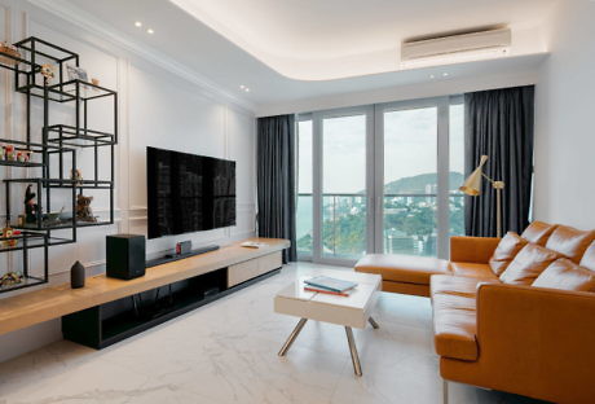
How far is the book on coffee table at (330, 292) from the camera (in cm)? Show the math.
Edges: (303, 289), (350, 293)
Physical size ≈ 33.0 cm
Size in pixels = √((350 − 303)² + (293 − 289)²) = 47 px
Focal length ≈ 300 px
Distance = focal length × physical size ÷ size in pixels = 300 × 33.0 ÷ 47 = 210.6 cm
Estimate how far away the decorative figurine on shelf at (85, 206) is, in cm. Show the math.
Edges: (86, 195), (86, 221)
Physical size ≈ 20.2 cm
Size in pixels = 221 − 195 = 26 px
Distance = focal length × physical size ÷ size in pixels = 300 × 20.2 ÷ 26 = 233.1 cm
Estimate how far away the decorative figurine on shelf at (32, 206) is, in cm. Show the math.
Edges: (30, 184), (32, 223)
Physical size ≈ 27.0 cm
Size in pixels = √((32 − 30)² + (223 − 184)²) = 39 px
Distance = focal length × physical size ÷ size in pixels = 300 × 27.0 ÷ 39 = 207.7 cm
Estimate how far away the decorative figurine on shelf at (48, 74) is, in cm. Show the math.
Edges: (47, 63), (47, 84)
Physical size ≈ 14.4 cm
Size in pixels = 84 − 63 = 21 px
Distance = focal length × physical size ÷ size in pixels = 300 × 14.4 ÷ 21 = 205.7 cm
